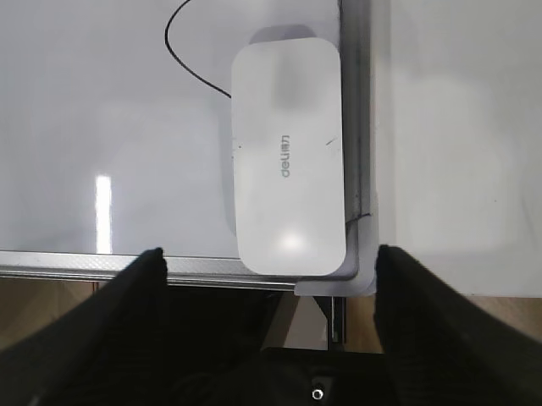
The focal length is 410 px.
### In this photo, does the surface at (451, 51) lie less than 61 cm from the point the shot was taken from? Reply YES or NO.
YES

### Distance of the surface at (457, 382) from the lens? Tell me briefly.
7.3 cm from the camera.

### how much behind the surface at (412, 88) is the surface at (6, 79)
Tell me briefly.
4.3 cm farther.

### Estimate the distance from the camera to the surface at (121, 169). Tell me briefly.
27.9 cm, roughly.

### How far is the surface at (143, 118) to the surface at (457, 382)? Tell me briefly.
Roughly 24.7 cm in a straight line.

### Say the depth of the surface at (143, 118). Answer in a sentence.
I'd say 27.5 cm.

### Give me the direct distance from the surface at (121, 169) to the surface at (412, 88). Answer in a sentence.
I'd say 19.4 cm.

